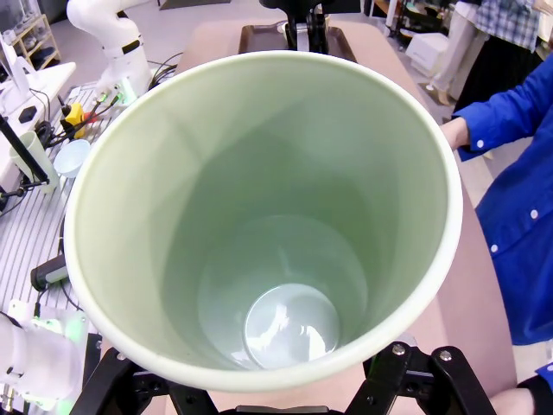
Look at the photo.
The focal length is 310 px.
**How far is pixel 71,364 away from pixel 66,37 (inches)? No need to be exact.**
166

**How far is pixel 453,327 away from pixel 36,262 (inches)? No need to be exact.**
32

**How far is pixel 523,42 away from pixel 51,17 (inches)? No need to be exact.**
222

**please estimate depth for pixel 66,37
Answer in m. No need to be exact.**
2.87

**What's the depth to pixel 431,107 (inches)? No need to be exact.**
81

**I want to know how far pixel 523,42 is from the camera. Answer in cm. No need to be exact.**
104

